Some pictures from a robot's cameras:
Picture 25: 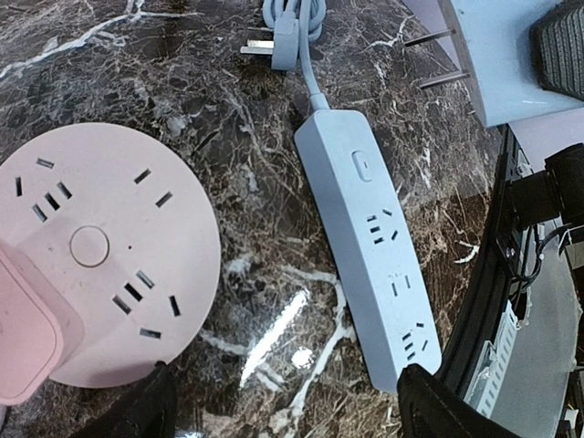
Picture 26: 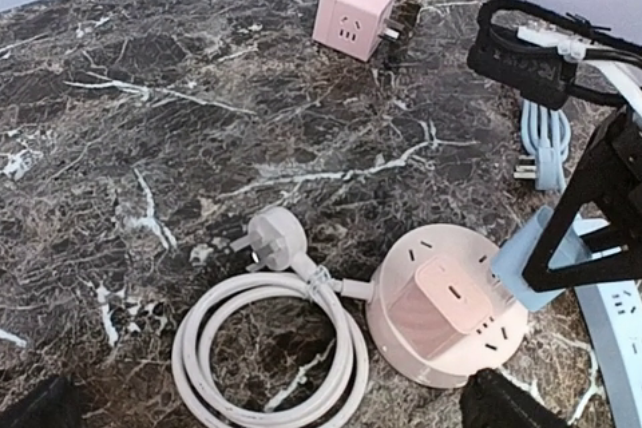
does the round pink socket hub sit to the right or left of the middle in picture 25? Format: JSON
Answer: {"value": "left"}
